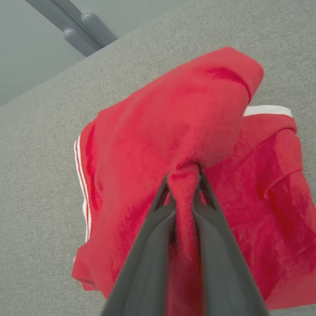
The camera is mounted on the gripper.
How far does the spot at (74, 209) lie from the point of view of this shot in inches? Number only.
Answer:
9.8
How far back from the lens is the spot at (173, 36) in inches? Number only.
Answer:
9.6
Let me know the depth of the spot at (42, 245). In inches, please. Number only.
Answer:
10.2
In this picture, how far from the camera is the spot at (51, 254) in inches? Number only.
Answer:
9.9
